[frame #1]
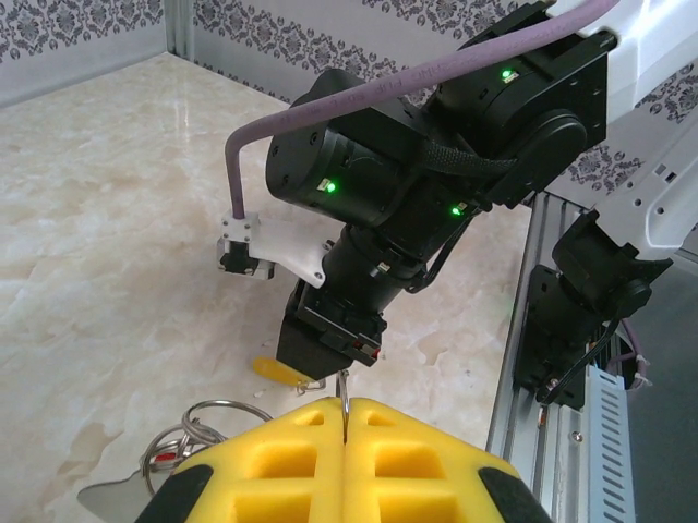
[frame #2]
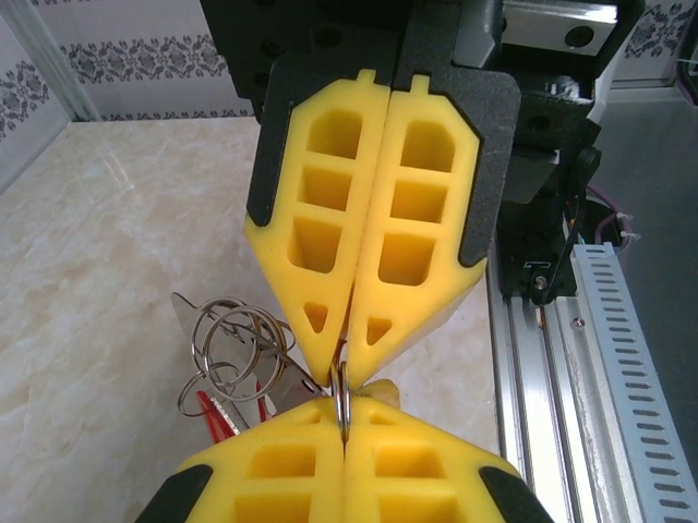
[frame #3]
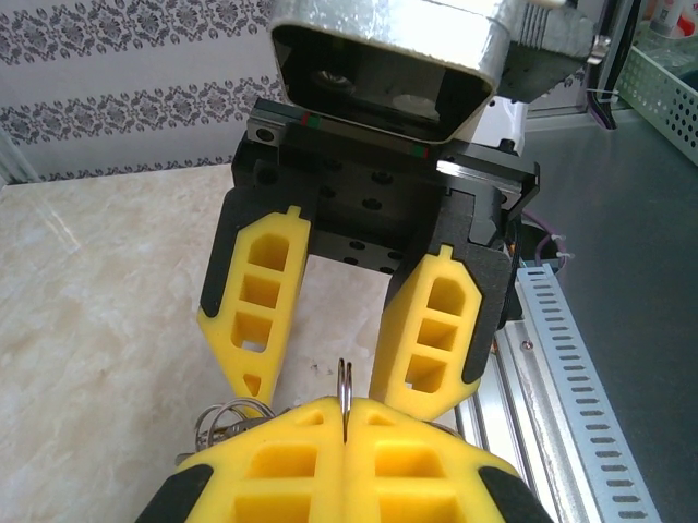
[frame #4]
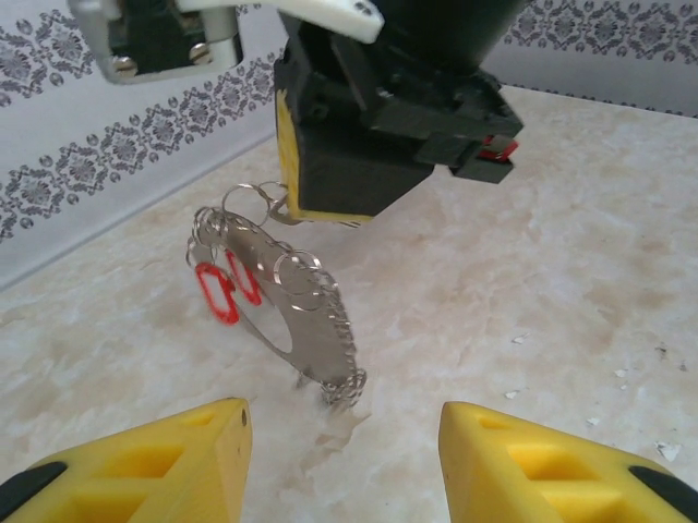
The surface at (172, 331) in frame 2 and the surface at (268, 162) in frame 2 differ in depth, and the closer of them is the surface at (268, 162) in frame 2.
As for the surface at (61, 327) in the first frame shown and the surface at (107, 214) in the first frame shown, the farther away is the surface at (107, 214) in the first frame shown.
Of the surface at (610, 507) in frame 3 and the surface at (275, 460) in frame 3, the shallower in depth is the surface at (275, 460) in frame 3.
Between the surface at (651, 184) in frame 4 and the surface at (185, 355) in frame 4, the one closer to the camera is the surface at (185, 355) in frame 4.
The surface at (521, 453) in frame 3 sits 0.35 m from the camera.
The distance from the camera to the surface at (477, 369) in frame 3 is 0.12 m.
